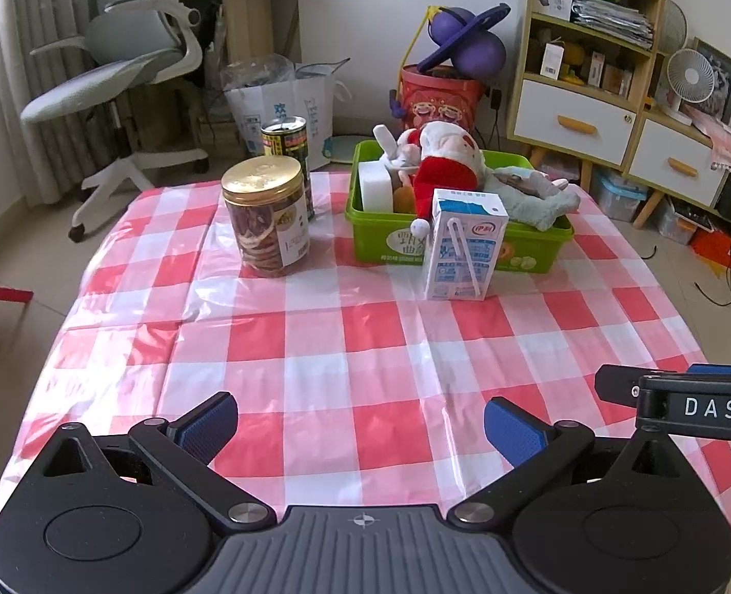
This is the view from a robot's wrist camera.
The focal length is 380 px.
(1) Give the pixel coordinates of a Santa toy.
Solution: 444,163
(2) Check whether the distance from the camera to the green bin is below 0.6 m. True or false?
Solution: true
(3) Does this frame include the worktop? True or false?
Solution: true
